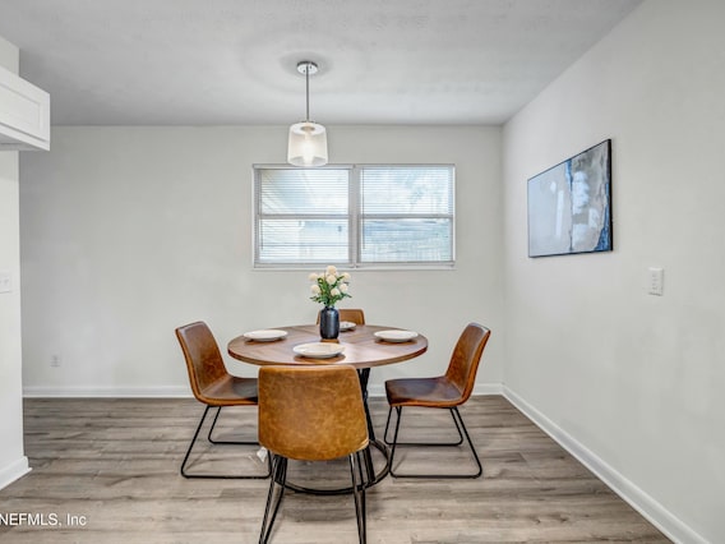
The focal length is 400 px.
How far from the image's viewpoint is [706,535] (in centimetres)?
165

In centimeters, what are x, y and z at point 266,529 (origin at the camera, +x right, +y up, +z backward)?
(-43, -115, -180)

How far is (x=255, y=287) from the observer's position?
12.3 feet

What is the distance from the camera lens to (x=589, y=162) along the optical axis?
2.40 meters

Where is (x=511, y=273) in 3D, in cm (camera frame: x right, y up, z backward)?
(134, -2, -366)

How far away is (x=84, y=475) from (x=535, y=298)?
323 centimetres

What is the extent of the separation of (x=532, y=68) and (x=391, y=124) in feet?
4.51

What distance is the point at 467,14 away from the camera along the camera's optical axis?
2.10m

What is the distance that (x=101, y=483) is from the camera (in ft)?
7.30

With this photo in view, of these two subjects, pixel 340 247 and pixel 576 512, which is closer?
pixel 576 512

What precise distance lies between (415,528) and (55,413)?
10.2 ft

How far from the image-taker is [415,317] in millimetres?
3819

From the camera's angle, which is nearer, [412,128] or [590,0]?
[590,0]

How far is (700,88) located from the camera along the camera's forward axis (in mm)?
1670

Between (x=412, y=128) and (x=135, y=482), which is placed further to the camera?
(x=412, y=128)

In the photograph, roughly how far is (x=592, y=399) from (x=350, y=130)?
2.90 metres

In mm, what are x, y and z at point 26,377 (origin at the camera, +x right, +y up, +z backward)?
(-3083, -965, -3651)

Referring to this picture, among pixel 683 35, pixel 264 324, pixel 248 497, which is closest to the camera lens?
pixel 683 35

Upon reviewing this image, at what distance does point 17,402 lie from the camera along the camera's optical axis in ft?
7.70

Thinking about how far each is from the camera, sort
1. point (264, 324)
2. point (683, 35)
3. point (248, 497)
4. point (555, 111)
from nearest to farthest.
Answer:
point (683, 35) → point (248, 497) → point (555, 111) → point (264, 324)

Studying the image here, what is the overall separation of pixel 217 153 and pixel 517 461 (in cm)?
346

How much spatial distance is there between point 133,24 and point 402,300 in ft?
9.24

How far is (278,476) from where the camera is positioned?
2075 mm
